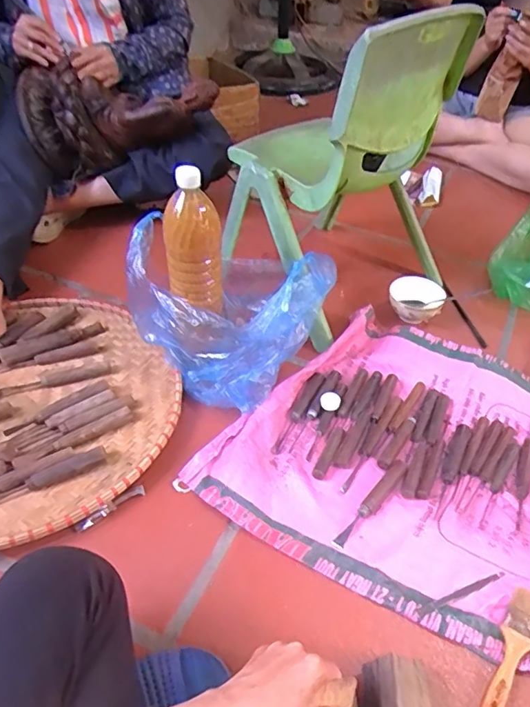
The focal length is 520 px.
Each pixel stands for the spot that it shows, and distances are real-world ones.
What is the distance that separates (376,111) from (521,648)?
2.418 ft

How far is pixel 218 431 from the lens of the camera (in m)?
0.791

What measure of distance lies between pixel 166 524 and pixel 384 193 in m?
0.895

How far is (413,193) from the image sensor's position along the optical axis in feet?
4.750

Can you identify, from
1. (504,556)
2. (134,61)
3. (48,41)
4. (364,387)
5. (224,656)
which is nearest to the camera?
(224,656)

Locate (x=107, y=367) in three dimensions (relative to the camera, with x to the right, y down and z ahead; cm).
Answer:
(-26.2, 2.6, 88.8)

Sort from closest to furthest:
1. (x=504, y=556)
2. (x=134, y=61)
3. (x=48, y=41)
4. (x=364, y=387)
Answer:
(x=504, y=556), (x=364, y=387), (x=48, y=41), (x=134, y=61)

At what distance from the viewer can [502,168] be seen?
57.58 inches

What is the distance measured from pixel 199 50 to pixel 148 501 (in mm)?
2160

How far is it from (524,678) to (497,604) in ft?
0.274

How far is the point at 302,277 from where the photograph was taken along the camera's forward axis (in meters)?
0.830

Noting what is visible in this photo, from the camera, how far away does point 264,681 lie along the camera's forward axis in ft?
1.410

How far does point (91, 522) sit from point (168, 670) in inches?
9.01

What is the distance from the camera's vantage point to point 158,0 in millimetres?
1290

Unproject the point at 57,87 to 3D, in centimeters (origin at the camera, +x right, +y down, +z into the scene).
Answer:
(-40.7, -52.1, 111.0)

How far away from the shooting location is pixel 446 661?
1.823 ft

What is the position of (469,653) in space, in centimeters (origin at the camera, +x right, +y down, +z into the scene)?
(23.7, 34.9, 55.8)

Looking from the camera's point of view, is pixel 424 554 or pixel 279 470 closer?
pixel 424 554

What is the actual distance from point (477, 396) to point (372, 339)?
8.75 inches

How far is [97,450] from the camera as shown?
74.3cm

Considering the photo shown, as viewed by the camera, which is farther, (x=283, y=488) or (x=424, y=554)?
(x=283, y=488)

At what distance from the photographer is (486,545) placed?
0.657m

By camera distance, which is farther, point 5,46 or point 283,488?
point 5,46
